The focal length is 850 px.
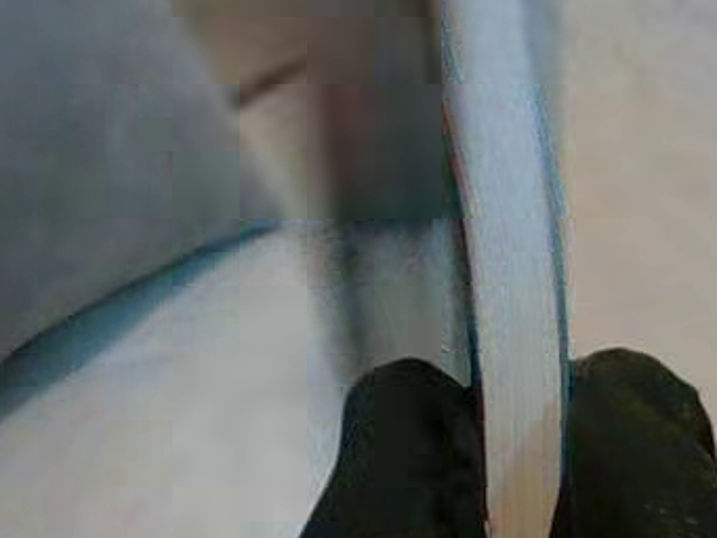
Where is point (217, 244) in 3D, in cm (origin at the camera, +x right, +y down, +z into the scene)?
(-7.1, -1.1, 44.5)

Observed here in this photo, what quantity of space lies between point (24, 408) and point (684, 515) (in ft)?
1.131

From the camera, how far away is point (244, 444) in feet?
1.115

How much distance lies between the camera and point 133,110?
0.380 metres

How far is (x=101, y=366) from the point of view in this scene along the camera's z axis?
0.383 m

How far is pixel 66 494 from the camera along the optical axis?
12.82 inches

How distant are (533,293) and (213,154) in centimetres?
36.6

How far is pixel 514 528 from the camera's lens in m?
0.069

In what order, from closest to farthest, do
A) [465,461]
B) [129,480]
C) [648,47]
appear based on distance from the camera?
[465,461], [129,480], [648,47]

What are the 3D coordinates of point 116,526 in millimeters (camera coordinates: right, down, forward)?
(-86, 93, 312)

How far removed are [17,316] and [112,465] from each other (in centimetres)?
6.9

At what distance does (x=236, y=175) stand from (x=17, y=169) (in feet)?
0.411

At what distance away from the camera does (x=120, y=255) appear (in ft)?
1.257

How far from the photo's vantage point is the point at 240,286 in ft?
1.408

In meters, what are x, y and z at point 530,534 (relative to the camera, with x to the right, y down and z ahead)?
(0.014, 0.022, 0.069)

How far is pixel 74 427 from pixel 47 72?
140 mm

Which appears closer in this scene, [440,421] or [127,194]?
[440,421]

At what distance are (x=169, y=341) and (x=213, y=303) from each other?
0.106 ft

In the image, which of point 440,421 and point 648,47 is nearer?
point 440,421

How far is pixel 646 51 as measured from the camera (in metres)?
0.660

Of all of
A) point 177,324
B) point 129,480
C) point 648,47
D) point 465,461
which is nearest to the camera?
point 465,461

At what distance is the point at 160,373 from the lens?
380mm

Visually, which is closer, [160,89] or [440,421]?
[440,421]
